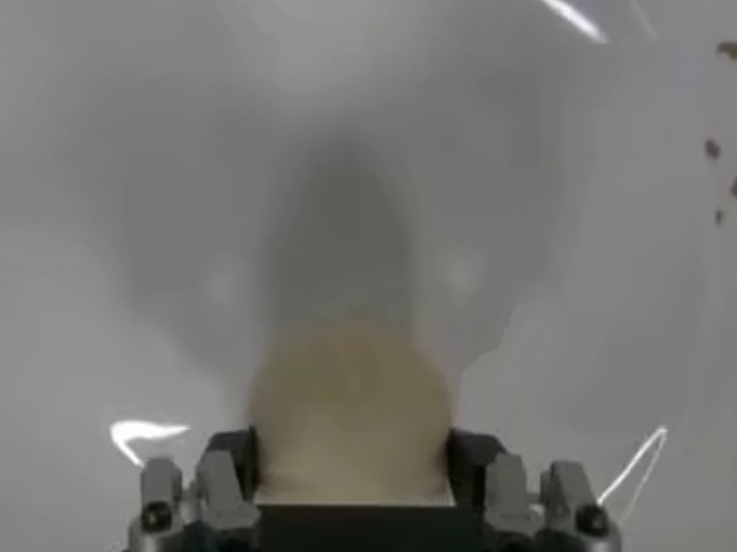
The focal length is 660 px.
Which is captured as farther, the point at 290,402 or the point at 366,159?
the point at 366,159

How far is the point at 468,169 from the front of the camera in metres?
0.262

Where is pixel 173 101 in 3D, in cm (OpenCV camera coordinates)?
(-7.3, -6.5, 24.2)

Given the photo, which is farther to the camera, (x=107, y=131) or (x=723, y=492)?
(x=723, y=492)

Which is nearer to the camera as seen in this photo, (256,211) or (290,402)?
(290,402)

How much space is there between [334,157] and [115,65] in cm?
8.8

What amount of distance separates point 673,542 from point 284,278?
19.4 cm

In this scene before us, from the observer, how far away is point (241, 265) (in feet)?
0.817

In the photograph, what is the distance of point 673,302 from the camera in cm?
27.7

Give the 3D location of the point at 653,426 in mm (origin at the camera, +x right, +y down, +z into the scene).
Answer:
(116, 62, 276)

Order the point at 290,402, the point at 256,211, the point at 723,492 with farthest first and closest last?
the point at 723,492 > the point at 256,211 > the point at 290,402

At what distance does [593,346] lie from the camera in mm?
271

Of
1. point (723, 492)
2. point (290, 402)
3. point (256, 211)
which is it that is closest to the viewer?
point (290, 402)

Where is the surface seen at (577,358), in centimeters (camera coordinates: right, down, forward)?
(8.3, 3.3, 27.0)

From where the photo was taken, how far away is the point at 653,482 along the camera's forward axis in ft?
0.906

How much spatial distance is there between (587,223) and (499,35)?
82 mm

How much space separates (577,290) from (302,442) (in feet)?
0.417

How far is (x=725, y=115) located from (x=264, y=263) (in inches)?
7.81

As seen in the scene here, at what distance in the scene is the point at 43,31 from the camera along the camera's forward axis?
0.227 metres

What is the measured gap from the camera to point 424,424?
227mm

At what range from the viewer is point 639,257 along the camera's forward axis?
273 millimetres

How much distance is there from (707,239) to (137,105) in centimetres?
23.2

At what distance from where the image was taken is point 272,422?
0.737ft
